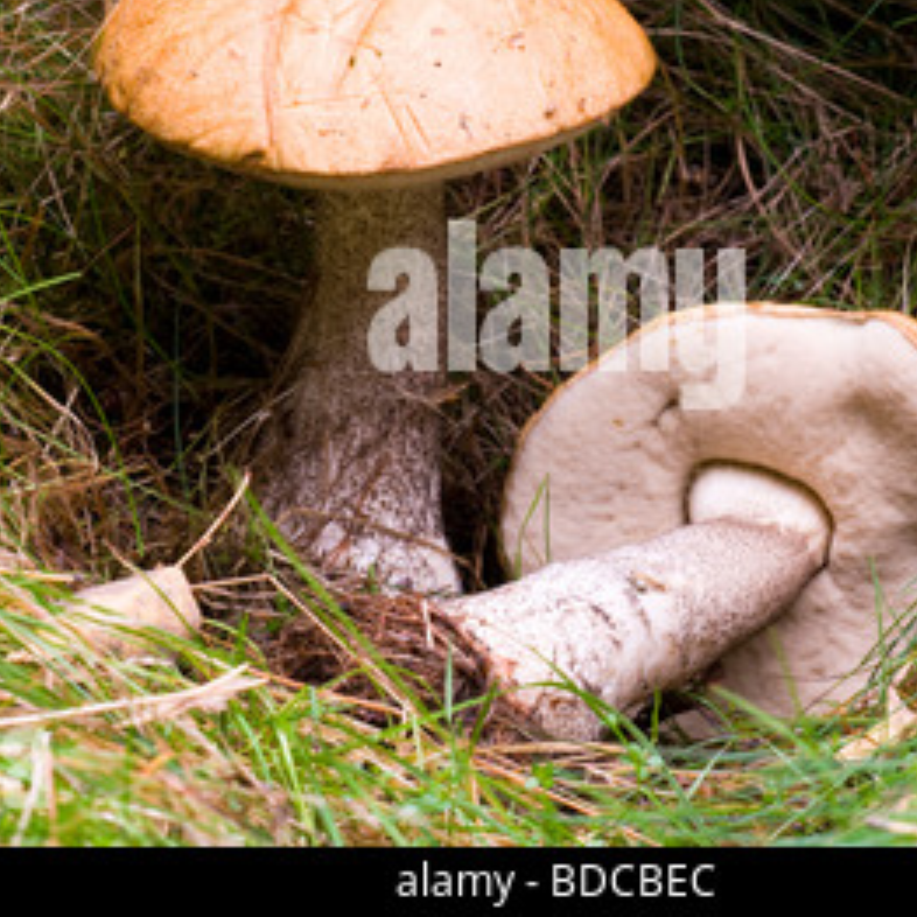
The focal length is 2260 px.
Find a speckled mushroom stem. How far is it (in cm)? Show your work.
Location: (362, 407)
Edges: (362, 190), (362, 579)
Span in pixels = 579 - 190 = 389 px
Physical span ~ 9.5 cm
Depth = focal length * physical span / span in pixels = 2260 * 9.5 / 389 = 55.2 cm
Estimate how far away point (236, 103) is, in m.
0.474
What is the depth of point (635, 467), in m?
0.546
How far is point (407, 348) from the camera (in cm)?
55.3
